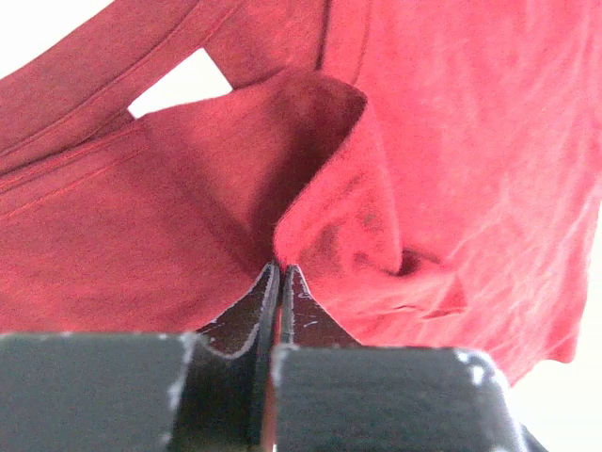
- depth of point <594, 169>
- Approximately 0.294 metres
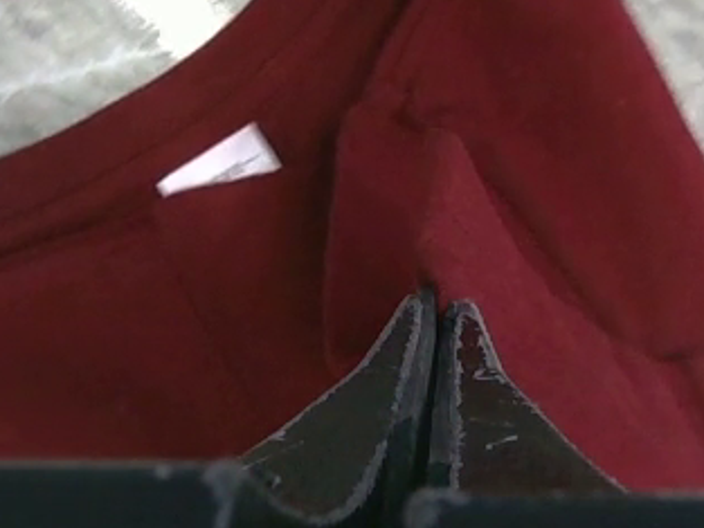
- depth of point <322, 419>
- Approximately 0.095 metres
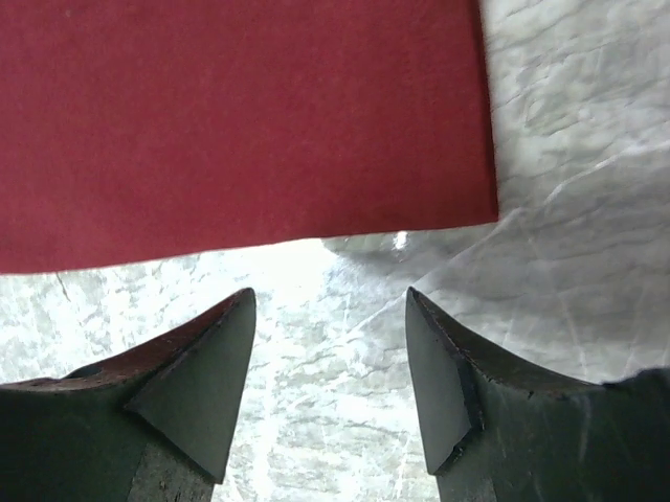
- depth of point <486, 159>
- Approximately 0.137 metres
